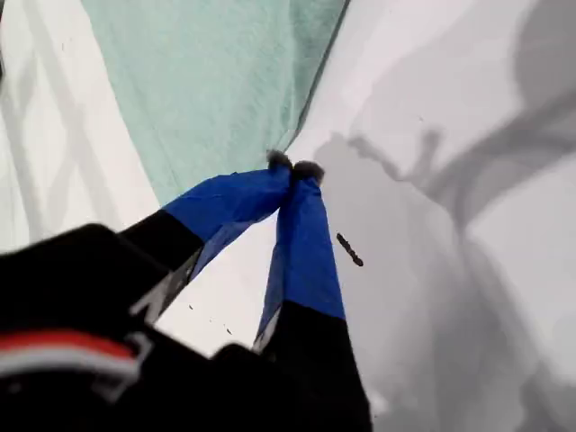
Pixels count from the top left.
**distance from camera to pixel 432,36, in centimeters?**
14.5 cm

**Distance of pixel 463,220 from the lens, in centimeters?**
14.5 cm

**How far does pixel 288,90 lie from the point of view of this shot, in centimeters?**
19.0 cm

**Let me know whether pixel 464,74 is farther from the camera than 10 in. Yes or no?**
no

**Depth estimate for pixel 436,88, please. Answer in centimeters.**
14.6 cm

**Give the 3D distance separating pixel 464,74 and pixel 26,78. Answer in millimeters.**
521 mm

